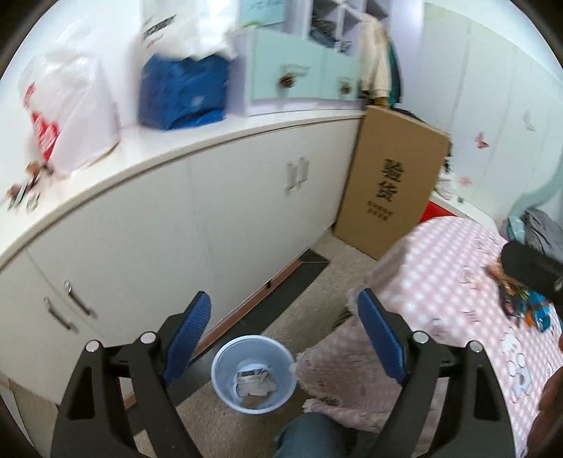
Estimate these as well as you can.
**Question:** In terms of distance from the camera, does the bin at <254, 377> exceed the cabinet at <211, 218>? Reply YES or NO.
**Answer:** YES.

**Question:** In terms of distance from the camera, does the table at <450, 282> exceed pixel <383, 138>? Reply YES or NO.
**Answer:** NO.

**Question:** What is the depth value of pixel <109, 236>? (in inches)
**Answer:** 12.3 in, roughly.

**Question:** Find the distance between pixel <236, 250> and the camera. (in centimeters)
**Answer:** 67.9 cm or so.

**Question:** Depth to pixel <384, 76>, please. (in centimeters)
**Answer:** It's about 84.2 cm away.

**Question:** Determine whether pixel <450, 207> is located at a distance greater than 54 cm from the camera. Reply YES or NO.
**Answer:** YES.

